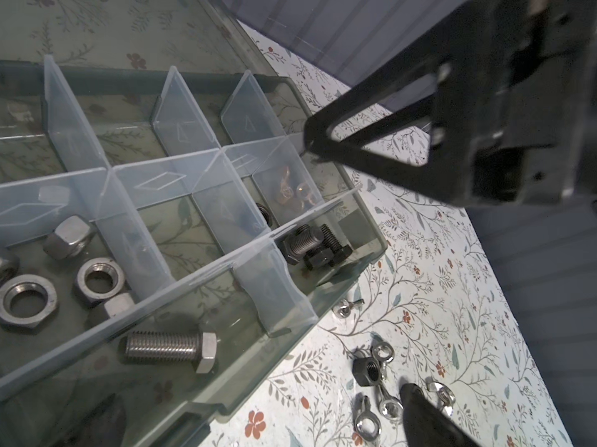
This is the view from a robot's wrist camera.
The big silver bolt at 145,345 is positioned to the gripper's left.
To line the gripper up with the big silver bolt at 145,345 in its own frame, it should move 6.5 cm to the left and 2.6 cm down.
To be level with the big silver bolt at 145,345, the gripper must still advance 5.3 cm.
